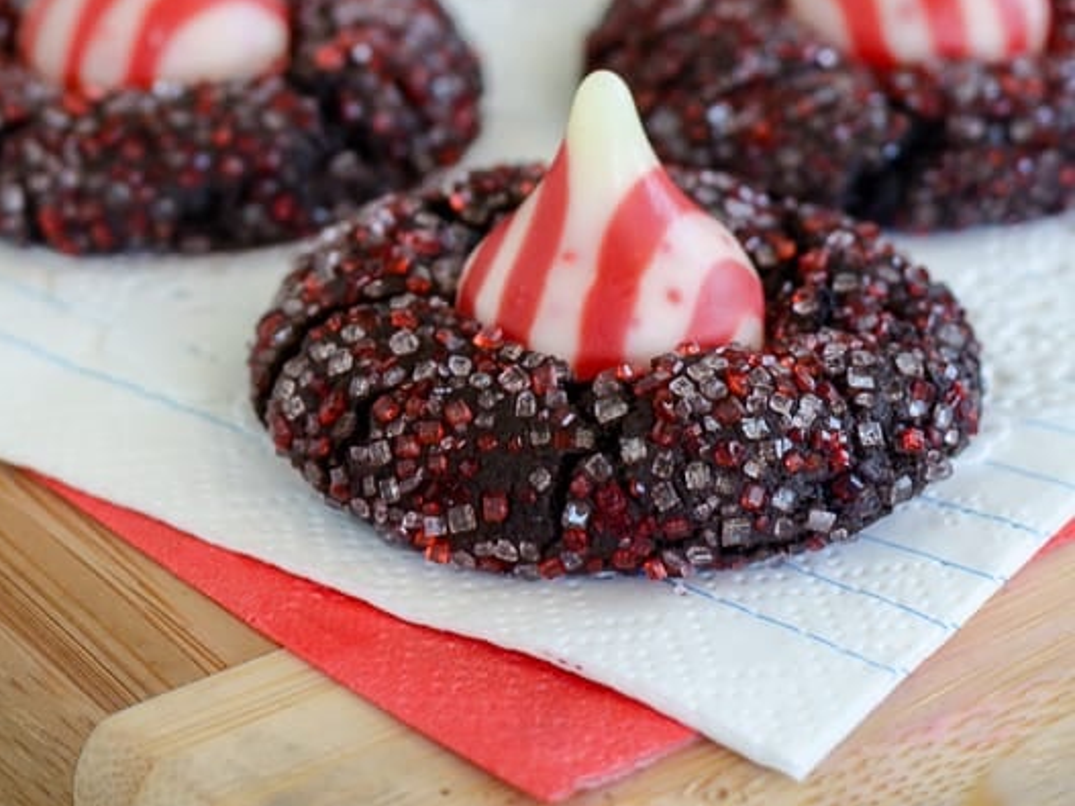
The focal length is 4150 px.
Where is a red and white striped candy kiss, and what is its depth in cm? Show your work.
Position in the image: (612, 254)
Opposite edges: (531, 196), (759, 343)
Size in the image = √((759 − 531)² + (343 − 196)²) = 271 px
Physical size ≈ 2.0 cm
Distance = focal length × physical size / size in the image = 4150 × 2.0 / 271 = 30.6 cm
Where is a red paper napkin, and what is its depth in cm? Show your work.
Position in the image: (425, 670)
Opposite edges: (52, 486), (639, 768)
Size in the image = √((639 − 52)² + (768 − 486)²) = 651 px
Physical size ≈ 4.5 cm
Distance = focal length × physical size / size in the image = 4150 × 4.5 / 651 = 28.7 cm
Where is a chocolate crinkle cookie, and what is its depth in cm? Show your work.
Position in the image: (619, 429)
Opposite edges: (258, 386), (980, 405)
Size in the image = √((980 − 258)² + (405 − 386)²) = 722 px
Physical size ≈ 5.2 cm
Distance = focal length × physical size / size in the image = 4150 × 5.2 / 722 = 29.9 cm
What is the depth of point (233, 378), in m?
0.32
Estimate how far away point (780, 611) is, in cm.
29.2
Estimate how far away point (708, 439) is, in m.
0.29
